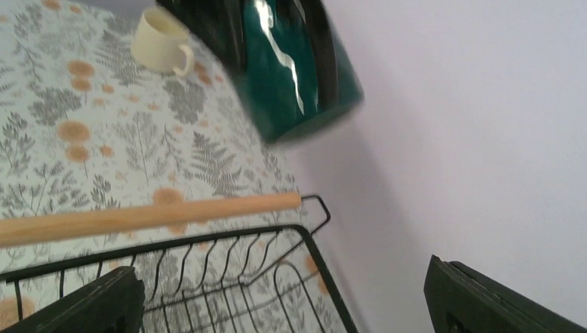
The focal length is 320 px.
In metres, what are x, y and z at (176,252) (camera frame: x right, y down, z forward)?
(-0.163, 0.120, 0.447)

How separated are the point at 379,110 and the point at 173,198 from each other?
1.140 feet

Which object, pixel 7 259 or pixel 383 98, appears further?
pixel 383 98

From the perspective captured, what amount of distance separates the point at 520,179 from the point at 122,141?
0.542 metres

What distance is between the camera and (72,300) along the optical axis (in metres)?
0.069

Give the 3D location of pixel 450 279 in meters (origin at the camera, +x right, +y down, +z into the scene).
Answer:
(0.042, 0.030, 0.086)

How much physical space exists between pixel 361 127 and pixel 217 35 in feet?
1.211

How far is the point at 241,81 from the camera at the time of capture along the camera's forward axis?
20.7cm

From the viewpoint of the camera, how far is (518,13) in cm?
36.6

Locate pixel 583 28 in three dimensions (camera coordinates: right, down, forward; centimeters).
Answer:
(28.5, -13.6, 32.4)

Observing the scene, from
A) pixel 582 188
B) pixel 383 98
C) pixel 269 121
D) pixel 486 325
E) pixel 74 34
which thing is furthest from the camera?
pixel 74 34

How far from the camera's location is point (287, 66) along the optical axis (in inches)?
7.42

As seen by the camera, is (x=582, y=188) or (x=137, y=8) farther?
(x=137, y=8)

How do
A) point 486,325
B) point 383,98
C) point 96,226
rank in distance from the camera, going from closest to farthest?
1. point 486,325
2. point 96,226
3. point 383,98

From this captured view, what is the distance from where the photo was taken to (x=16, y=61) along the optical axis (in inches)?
19.30

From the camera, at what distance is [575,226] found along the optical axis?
1.044 feet

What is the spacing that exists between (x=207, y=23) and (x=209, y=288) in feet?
1.160

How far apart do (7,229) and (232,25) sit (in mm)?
183

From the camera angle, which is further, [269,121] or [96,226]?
[96,226]

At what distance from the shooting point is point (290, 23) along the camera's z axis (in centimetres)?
18.7

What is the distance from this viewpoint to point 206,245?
477 millimetres

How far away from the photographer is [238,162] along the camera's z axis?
0.614 metres

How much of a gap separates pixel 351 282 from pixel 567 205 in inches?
12.48
